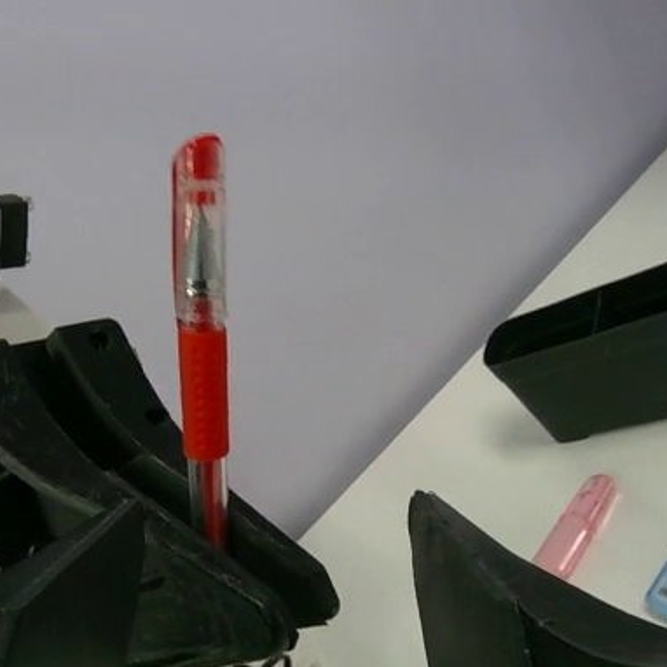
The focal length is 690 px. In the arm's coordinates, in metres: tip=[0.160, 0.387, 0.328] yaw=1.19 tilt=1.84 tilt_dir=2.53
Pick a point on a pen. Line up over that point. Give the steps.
Pen: pixel (198, 165)
Spot straight below the gripper: (325, 558)
Offset right in the picture ≈ 0.036 m (as if seen from straight overhead; perspective puts the point's pixel left of the landing spot)
Offset up in the picture ≈ 0.013 m
Picture right, in the arm's axes = (cos(yaw), sin(yaw)) = (cos(1.19), sin(1.19)) = (0.372, 0.928)
Picture up, in the arm's axes = (-sin(yaw), cos(yaw)) = (-0.928, 0.372)
Move = offset right × picture right + offset up × picture up = 0.036 × (0.372, 0.928) + 0.013 × (-0.928, 0.372) = (0.001, 0.038) m
New position = tip + move = (0.160, 0.387) + (0.001, 0.038) = (0.161, 0.425) m
Length of the move = √(0.001² + 0.038²) = 0.038 m
Lined up before moving (within 0.02 m)? 0.038 ≥ 0.02, so no
